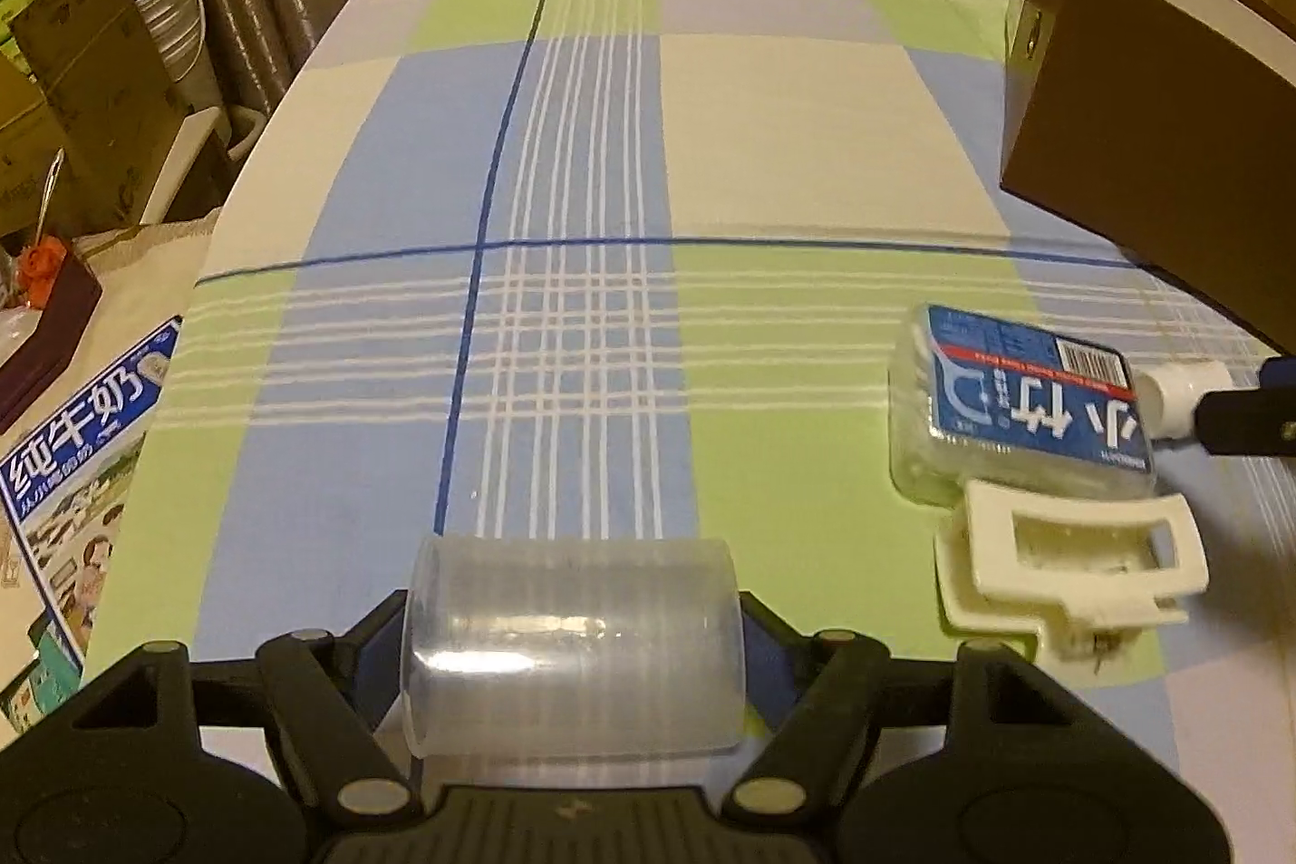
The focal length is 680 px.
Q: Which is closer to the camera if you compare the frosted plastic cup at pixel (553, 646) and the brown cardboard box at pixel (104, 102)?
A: The frosted plastic cup, it seems.
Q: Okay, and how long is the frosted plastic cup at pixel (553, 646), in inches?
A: Roughly 2.6in at its longest.
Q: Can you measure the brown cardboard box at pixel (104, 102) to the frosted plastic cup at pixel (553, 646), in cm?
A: It's about 105.4cm.
